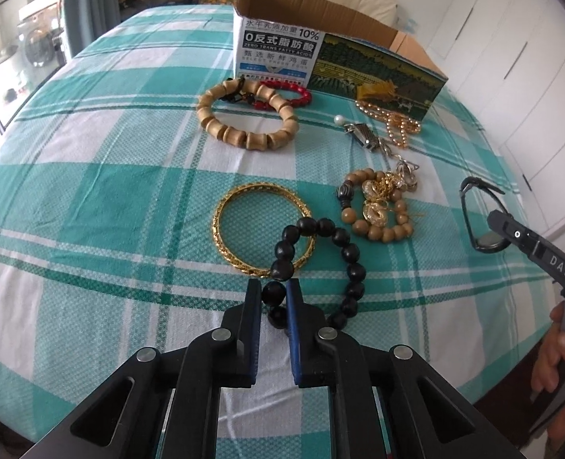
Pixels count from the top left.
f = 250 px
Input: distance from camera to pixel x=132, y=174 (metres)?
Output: ~0.153 metres.
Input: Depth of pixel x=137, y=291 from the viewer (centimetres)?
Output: ~11.9 centimetres.
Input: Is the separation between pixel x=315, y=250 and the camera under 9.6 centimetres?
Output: No.
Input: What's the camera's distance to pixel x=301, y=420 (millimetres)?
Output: ~106 millimetres.
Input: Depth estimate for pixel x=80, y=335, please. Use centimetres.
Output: ~9.6 centimetres.
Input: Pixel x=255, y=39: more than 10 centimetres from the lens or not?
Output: Yes.
